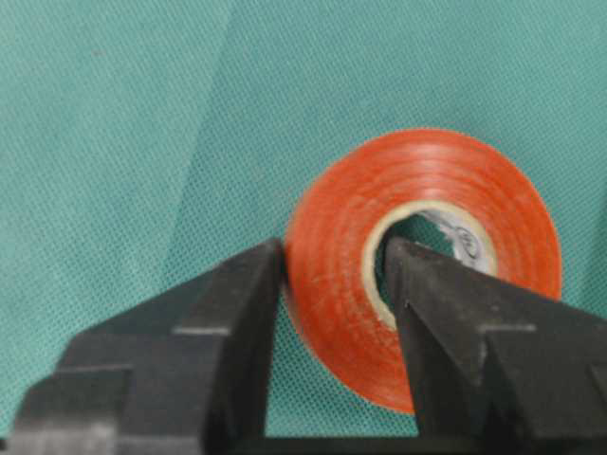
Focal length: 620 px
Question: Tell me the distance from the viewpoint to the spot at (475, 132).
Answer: Looks like 0.183 m.

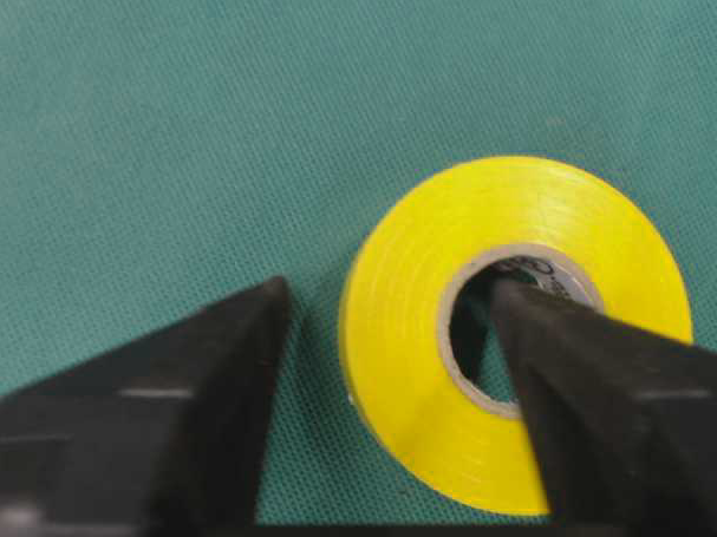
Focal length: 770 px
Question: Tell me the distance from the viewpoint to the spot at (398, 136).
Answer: Looks like 0.178 m.

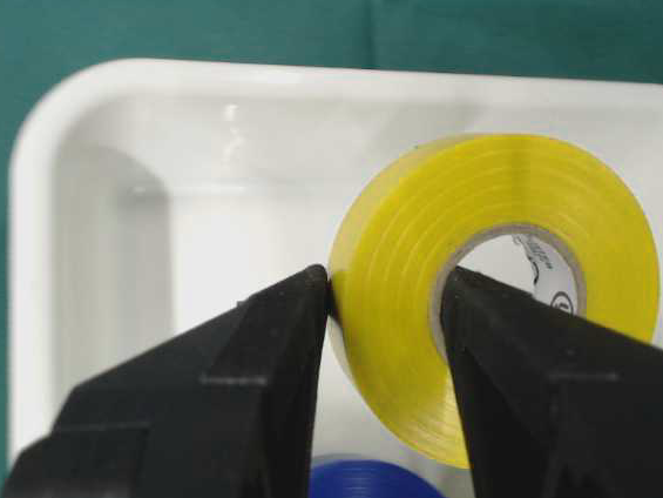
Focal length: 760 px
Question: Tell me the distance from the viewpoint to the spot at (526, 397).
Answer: Looks like 0.096 m.

